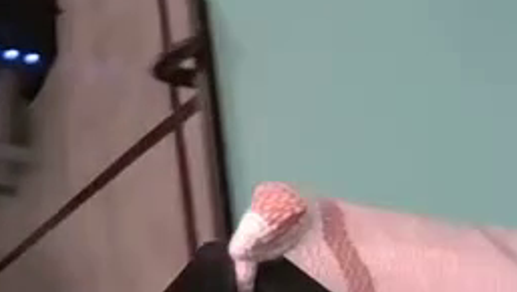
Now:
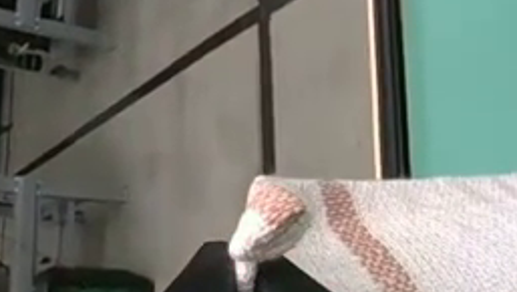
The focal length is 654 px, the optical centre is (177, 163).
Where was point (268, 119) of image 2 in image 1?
[193, 221]
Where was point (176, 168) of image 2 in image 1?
[113, 276]
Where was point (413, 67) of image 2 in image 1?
[240, 199]
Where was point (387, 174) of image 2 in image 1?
out of view
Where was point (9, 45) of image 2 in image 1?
out of view
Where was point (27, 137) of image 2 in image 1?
out of view
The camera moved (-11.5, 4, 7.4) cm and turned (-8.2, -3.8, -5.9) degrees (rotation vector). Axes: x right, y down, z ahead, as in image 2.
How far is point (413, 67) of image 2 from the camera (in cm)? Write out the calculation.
Match in image 1: (240, 199)
Lens distortion: small
Corrected for the turn = (240, 199) rotated by (8.2, 3.8, 5.9) degrees = (285, 114)
Shift in x = 285 - 413 = -128 px
Pixels from centre = 285 - 177 = 108 px
Depth = (focal length * move right - pixels from centre * move ahead) / shift = (654 * (-11.5) - 108 * 7.4) / (-128) = (-7521 - 799.2) / (-128) = -8320.2 / (-128) = 65.0 cm
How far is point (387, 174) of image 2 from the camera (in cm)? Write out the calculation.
Match in image 1: out of view, so can't triangulate
Depth by eye ≈ 64.1 cm
